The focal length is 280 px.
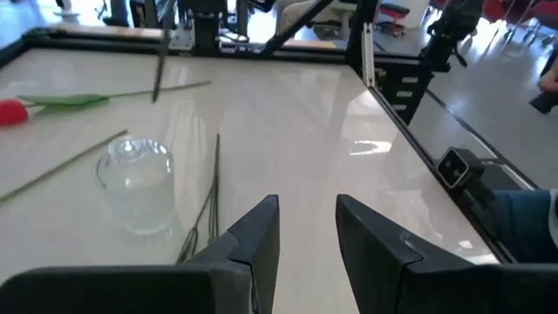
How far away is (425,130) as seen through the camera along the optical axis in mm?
2215

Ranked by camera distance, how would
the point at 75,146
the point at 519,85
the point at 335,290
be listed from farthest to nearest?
the point at 519,85 → the point at 75,146 → the point at 335,290

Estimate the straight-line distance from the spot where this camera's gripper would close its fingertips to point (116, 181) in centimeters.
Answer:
21.1

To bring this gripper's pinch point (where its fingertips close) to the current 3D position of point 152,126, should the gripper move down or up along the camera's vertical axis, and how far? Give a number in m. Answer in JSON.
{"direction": "up", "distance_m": 0.071}

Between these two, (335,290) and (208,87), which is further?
(208,87)

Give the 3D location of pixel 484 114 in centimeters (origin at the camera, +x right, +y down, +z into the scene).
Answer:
(185.3, -41.5, 256.1)

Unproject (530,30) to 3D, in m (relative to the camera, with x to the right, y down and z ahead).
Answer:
(3.295, -1.721, 3.711)

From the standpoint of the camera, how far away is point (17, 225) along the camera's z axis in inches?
11.31

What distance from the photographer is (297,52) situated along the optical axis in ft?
2.35

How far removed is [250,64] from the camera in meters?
0.69

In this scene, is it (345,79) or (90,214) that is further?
(345,79)

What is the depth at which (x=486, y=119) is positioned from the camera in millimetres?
2488

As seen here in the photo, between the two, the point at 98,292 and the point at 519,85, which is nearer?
the point at 98,292

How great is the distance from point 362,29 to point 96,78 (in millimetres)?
581

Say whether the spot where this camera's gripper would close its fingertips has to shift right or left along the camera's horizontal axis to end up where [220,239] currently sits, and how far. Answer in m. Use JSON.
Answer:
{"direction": "left", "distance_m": 0.026}

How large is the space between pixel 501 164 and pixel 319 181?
2165 mm

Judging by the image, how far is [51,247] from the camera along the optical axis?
27.3cm

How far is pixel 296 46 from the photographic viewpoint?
2.401 ft

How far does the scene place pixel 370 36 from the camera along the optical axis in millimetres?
660

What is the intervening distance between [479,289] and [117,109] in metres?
0.54

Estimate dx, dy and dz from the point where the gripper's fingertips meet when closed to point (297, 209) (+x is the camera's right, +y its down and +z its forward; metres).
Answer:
(0.009, 0.042, 0.240)

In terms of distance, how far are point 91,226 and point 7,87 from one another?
0.38 meters

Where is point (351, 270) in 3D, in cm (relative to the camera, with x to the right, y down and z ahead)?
(2.2, 3.5, 8.8)

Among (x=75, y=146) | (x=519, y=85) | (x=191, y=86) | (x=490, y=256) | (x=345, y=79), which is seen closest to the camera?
(x=490, y=256)

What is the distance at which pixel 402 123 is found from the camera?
1.792 feet

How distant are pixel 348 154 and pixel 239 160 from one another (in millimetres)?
172

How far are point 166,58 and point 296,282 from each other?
596 mm
